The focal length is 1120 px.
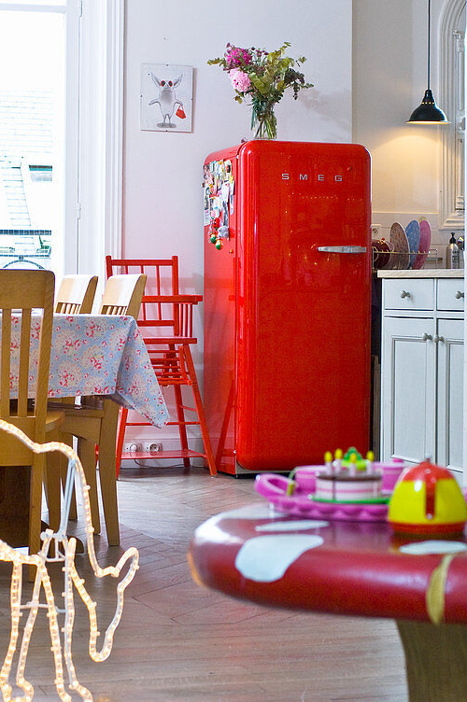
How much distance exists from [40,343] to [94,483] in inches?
34.3

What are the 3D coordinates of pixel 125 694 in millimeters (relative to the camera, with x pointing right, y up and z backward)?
(-218, -695, -2298)

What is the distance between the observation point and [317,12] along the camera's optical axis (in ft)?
19.0

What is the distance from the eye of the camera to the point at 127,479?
5.26 metres

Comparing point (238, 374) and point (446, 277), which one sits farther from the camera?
point (238, 374)

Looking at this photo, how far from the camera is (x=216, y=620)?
290 centimetres

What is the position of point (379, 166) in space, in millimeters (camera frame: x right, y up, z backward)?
(796, 1004, -6042)

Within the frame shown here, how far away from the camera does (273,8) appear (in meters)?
5.75

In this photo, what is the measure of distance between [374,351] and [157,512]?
1.71 meters

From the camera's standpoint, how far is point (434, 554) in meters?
1.08

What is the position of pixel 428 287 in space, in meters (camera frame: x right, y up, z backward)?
(0.75, 0.24, -4.30)

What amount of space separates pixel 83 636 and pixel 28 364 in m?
0.73

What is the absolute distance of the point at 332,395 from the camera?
16.9ft

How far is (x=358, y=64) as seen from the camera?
601 cm

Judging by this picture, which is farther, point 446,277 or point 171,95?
point 171,95

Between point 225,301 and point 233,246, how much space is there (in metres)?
0.31

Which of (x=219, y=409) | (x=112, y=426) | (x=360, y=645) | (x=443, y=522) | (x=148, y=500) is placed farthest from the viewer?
(x=219, y=409)

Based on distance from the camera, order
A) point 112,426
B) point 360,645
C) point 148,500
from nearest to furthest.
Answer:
point 360,645, point 112,426, point 148,500

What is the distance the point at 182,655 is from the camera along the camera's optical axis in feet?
8.45

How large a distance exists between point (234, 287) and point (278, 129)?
42.5 inches

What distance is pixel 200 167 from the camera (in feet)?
18.8

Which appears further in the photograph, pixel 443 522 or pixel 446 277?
pixel 446 277

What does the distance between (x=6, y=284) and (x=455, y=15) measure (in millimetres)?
4054
